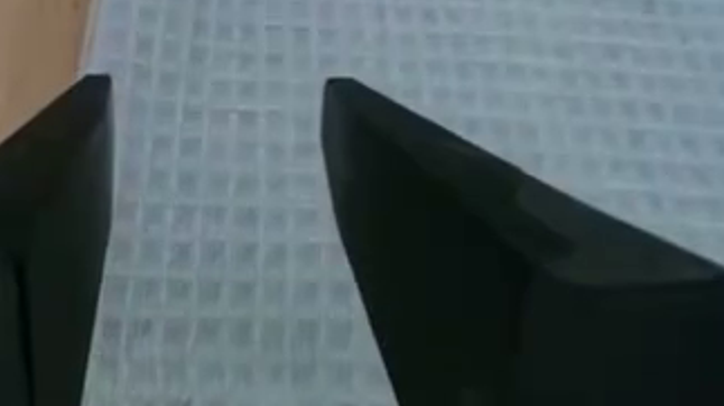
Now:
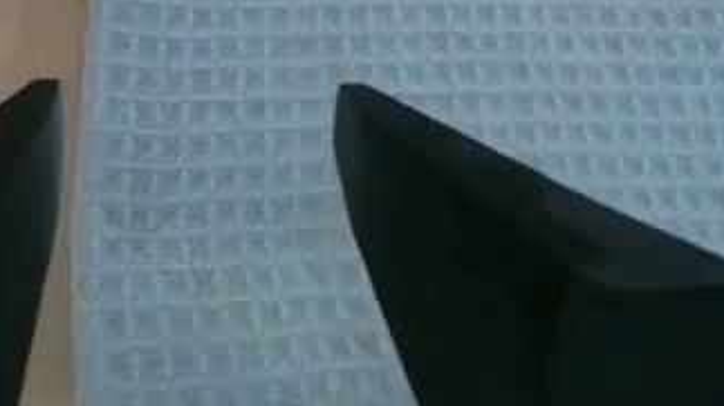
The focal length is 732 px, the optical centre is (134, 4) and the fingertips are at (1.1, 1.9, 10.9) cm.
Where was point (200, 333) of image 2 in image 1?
out of view
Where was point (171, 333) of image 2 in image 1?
out of view
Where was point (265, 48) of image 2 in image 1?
[257, 152]
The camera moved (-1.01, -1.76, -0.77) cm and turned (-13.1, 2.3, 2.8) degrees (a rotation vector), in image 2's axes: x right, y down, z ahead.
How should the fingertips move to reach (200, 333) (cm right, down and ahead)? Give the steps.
Same point in image 1: out of view, so can't triangulate
Estimated depth ~ 16.4 cm
Right of the camera = (x - centre x) * depth / focal length = (200 - 134) * 16.4 / 732 = 1.5 cm
Down from the camera = (y - centre y) * depth / focal length = (333 - 4) * 16.4 / 732 = 7.4 cm
Offset = (right, down, depth) - fingertips = (1.5, 7.4, 16.4) - (1.1, 1.9, 10.9) = (0.4, 5.5, 5.5) cm
Would closing now pinch that exact spot? no
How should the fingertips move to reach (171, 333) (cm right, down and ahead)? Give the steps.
Same point in image 1: out of view, so can't triangulate
Estimated depth ~ 16.4 cm
Right of the camera = (x - centre x) * depth / focal length = (171 - 134) * 16.4 / 732 = 0.8 cm
Down from the camera = (y - centre y) * depth / focal length = (333 - 4) * 16.4 / 732 = 7.4 cm
Offset = (right, down, depth) - fingertips = (0.8, 7.4, 16.4) - (1.1, 1.9, 10.9) = (-0.3, 5.5, 5.5) cm
Would closing now pinch that exact spot? no
